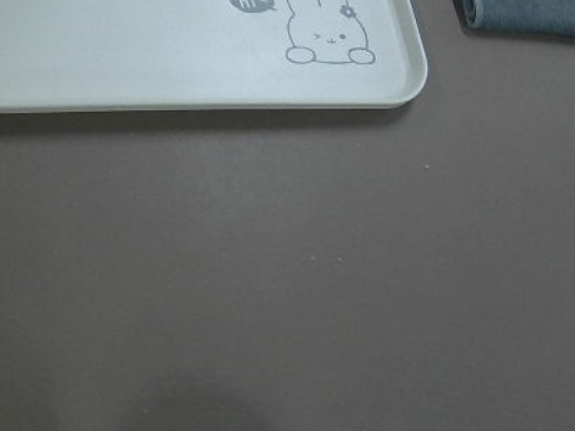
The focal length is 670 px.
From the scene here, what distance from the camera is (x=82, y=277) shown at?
0.318 metres

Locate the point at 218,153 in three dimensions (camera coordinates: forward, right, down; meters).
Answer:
(0.367, -0.038, -0.033)

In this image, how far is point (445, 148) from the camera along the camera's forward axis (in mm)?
417

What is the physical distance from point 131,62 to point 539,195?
262 millimetres

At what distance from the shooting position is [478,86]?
445mm

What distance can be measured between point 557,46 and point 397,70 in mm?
139

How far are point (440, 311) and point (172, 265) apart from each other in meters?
0.151

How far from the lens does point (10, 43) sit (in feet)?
1.159

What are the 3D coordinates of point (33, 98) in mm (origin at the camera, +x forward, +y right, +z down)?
(344, -129, -60)

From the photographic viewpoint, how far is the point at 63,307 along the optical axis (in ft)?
1.018

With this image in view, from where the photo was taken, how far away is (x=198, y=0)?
401mm

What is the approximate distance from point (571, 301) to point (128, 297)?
10.31 inches

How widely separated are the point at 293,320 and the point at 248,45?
0.545 feet

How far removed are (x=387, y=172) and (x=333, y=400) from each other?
5.51 inches

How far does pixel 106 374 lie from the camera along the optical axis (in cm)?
30.4

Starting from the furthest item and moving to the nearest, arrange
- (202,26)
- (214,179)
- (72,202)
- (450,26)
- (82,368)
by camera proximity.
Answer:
(450,26) → (202,26) → (214,179) → (72,202) → (82,368)

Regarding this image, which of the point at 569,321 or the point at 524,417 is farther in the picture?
the point at 569,321

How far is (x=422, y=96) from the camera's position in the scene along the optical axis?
427 millimetres

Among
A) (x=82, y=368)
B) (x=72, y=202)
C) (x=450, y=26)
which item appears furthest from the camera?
(x=450, y=26)

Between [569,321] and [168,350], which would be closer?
[168,350]

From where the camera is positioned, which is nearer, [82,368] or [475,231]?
[82,368]

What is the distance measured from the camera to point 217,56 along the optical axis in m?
0.389

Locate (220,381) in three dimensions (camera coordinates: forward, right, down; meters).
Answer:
(0.319, -0.033, 0.080)
